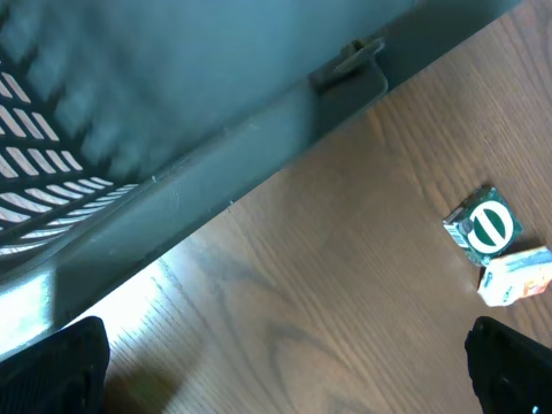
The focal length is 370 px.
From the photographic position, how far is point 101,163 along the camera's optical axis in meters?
0.347

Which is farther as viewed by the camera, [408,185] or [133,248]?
[408,185]

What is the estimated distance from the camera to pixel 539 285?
39.5 cm

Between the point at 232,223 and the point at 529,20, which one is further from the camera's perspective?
the point at 529,20

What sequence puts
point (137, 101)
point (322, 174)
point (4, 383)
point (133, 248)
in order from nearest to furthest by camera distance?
point (4, 383) < point (133, 248) < point (137, 101) < point (322, 174)

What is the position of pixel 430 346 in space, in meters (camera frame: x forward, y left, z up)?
(0.417, -0.175, -0.159)

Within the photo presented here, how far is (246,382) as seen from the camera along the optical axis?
38.4 cm

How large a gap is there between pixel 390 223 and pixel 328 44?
0.644 feet

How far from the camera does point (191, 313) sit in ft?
1.217

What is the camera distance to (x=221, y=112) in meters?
0.361

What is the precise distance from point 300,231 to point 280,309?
84mm

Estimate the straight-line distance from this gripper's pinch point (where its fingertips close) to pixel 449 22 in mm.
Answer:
109

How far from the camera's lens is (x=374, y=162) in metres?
0.393

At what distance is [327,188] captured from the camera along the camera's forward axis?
0.386 meters

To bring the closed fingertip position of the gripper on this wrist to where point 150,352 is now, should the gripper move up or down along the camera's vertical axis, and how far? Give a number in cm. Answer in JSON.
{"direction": "down", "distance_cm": 10.8}

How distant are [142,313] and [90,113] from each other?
0.636 feet

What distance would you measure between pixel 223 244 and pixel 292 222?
0.073 m

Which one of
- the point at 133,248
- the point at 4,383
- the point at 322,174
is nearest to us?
the point at 4,383

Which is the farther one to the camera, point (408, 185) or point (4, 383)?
point (408, 185)

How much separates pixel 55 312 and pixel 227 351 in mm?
316

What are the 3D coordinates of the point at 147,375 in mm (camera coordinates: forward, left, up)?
(367, 126, -165)

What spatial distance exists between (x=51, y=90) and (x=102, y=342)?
318mm

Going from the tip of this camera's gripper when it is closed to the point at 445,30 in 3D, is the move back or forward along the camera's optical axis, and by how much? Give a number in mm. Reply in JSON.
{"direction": "forward", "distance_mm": 21}

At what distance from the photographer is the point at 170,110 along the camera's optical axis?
1.164 feet

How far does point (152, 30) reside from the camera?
349 millimetres

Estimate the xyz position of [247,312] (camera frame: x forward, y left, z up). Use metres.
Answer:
(0.380, 0.028, -0.107)

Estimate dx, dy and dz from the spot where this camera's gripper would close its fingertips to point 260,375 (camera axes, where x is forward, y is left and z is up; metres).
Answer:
(0.291, 0.017, -0.141)
